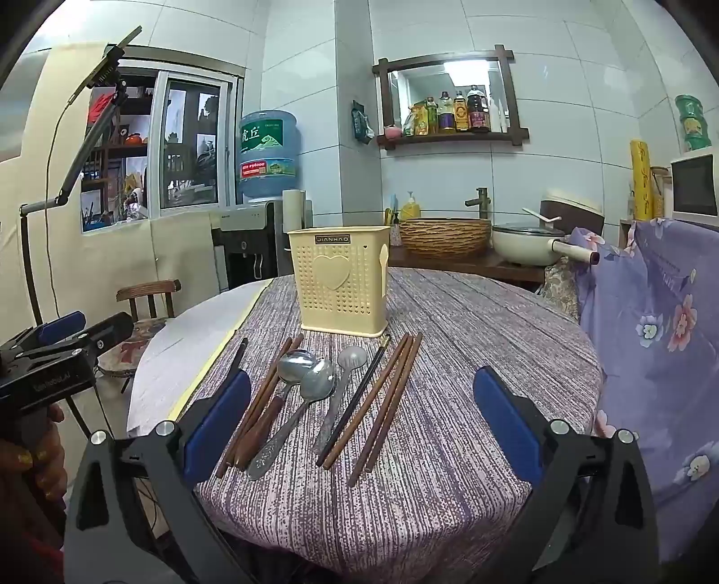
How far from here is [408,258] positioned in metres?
0.99

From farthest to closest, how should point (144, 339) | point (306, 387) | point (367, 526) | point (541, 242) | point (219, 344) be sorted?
point (541, 242)
point (144, 339)
point (219, 344)
point (306, 387)
point (367, 526)

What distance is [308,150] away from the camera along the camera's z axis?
1.11 m

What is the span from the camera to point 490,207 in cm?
117.4

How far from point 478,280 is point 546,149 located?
90.1 centimetres

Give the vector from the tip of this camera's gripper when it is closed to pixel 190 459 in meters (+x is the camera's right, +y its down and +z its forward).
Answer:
(-0.049, 0.011, -0.073)

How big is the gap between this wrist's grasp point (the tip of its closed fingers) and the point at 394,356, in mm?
209

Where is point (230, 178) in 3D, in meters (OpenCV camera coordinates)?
(-0.629, -0.542, 1.158)

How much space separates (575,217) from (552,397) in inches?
36.58

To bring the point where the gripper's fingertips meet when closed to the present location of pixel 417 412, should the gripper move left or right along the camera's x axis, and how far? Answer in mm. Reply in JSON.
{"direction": "right", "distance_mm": 52}

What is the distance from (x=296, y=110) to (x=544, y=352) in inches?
52.42

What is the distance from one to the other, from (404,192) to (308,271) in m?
1.12

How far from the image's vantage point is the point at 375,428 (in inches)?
8.46

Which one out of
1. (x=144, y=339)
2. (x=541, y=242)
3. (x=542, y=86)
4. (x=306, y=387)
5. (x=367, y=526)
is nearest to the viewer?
(x=367, y=526)

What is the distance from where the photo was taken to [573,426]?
0.563ft

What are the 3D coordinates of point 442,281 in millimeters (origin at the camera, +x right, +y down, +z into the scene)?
(206, -21, 670)

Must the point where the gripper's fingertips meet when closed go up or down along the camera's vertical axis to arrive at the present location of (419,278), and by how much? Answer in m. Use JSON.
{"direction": "up", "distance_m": 0.066}

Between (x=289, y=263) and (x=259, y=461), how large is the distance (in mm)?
970

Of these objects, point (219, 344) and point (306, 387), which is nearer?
point (306, 387)

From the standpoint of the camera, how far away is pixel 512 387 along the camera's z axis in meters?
0.25

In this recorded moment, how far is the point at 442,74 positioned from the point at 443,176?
0.59m

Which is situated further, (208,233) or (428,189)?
(428,189)

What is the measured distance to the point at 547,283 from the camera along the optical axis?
0.74m

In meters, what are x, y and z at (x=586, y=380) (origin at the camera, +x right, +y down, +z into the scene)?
(0.262, 0.105, 0.227)

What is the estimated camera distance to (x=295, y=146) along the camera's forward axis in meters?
1.07

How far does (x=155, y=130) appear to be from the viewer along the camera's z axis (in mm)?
748

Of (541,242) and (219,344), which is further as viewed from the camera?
(541,242)
